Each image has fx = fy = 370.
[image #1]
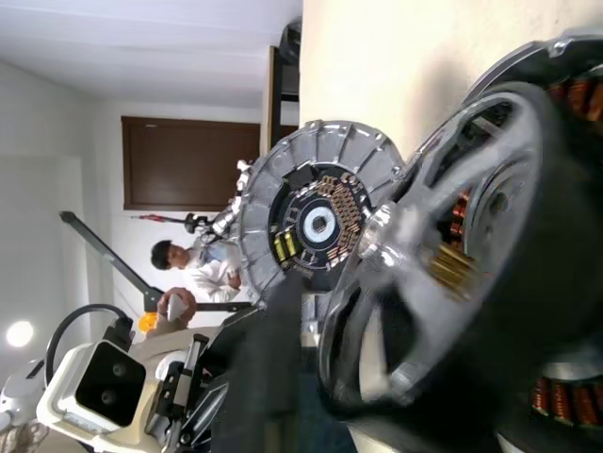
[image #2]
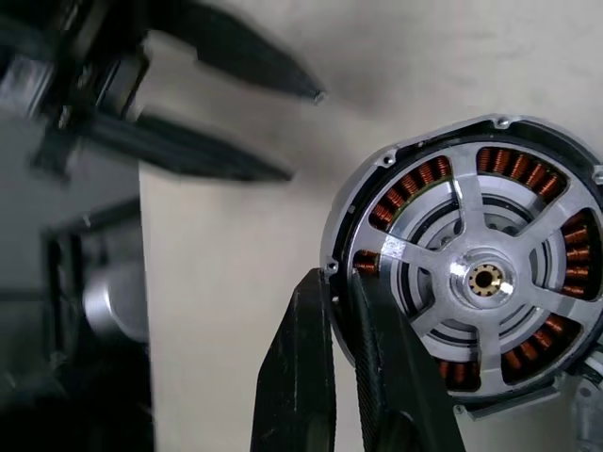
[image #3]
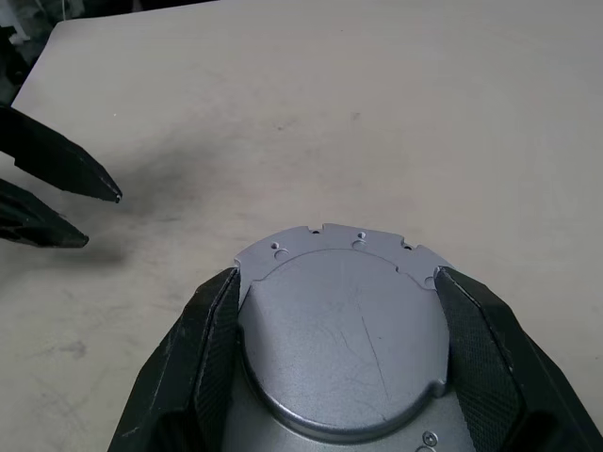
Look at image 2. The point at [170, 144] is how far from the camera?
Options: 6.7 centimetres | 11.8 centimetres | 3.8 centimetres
11.8 centimetres
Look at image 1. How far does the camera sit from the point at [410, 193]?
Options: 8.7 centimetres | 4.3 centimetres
8.7 centimetres
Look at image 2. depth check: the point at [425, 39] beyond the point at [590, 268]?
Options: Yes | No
Yes
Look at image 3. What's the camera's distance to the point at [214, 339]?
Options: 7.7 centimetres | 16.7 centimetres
7.7 centimetres
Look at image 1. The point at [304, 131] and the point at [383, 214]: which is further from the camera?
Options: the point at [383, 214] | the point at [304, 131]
the point at [304, 131]
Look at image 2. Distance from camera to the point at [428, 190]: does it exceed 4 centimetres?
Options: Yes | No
Yes
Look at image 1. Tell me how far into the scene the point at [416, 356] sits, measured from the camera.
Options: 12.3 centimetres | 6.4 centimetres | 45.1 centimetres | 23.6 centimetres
6.4 centimetres
